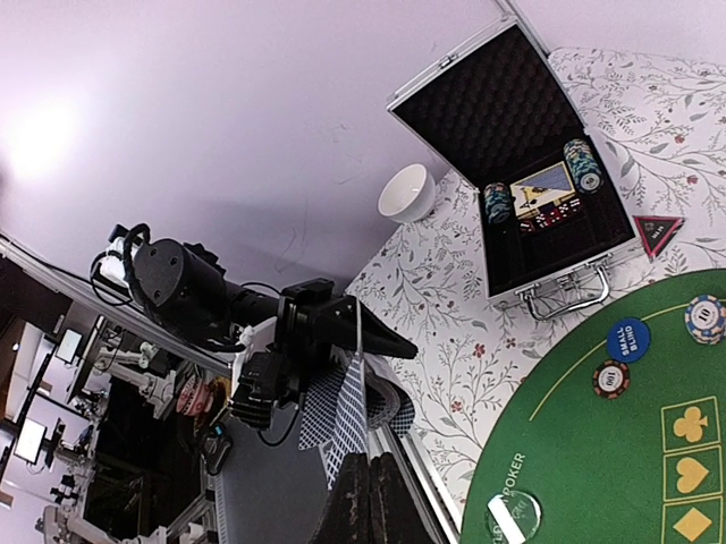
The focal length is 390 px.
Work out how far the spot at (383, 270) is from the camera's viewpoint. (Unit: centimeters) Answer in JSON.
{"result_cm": 72.5}
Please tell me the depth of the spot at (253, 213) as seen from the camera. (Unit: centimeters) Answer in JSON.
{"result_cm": 73.3}
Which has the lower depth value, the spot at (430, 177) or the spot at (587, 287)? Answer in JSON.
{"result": "spot at (587, 287)"}
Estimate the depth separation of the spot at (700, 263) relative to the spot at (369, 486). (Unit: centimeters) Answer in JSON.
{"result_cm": 22.2}
